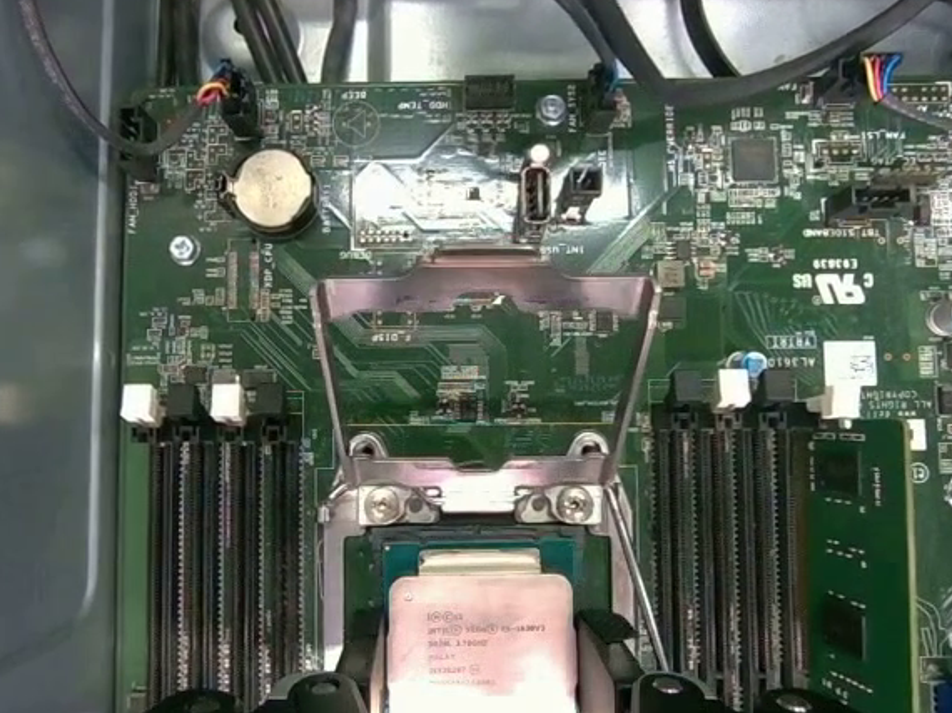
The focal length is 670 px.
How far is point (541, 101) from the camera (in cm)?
16.9
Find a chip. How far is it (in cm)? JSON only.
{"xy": [752, 151], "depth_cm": 16.9}
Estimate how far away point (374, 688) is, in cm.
12.5
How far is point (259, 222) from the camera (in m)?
0.164
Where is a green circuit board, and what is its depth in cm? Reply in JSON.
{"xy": [719, 204], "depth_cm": 16.9}
